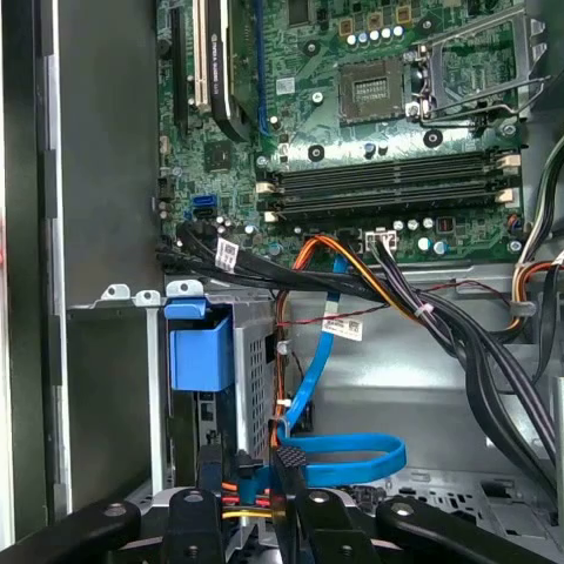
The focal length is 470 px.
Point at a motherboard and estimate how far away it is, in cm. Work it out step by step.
Pixel: (308, 126)
Edge pixels: (160, 132), (521, 132)
Size in the image = 521 - 160 = 361 px
Real size ~ 24.8 cm
Distance = focal length * real size / size in the image = 470 * 24.8 / 361 = 32.3 cm
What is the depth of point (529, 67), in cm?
26.4
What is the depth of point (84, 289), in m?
0.236
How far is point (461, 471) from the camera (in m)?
0.314
